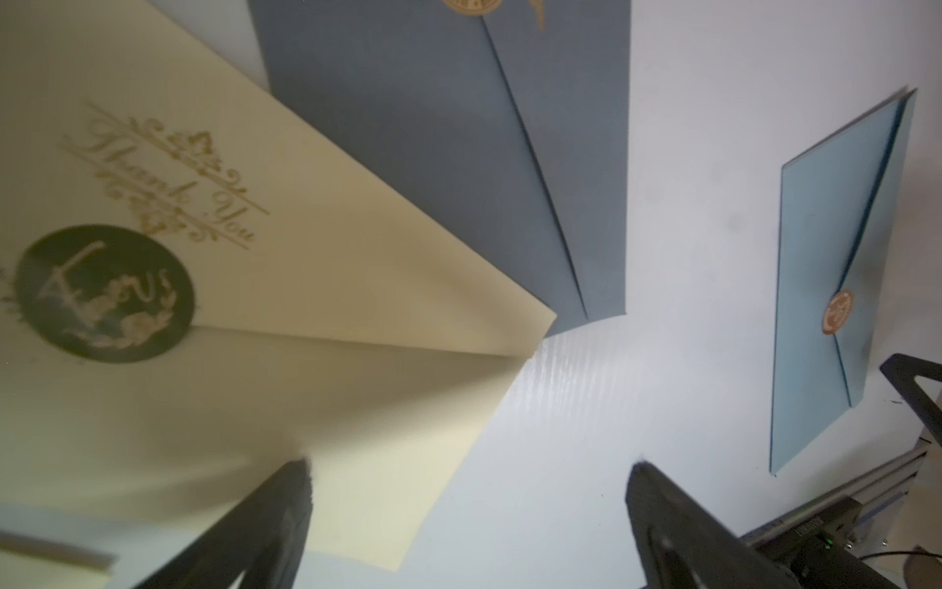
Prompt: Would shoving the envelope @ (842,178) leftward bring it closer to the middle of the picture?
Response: Yes

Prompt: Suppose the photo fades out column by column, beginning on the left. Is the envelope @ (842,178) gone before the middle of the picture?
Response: No

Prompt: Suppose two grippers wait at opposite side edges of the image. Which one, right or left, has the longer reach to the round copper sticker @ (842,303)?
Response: Left

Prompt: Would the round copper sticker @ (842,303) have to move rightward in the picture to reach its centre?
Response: No

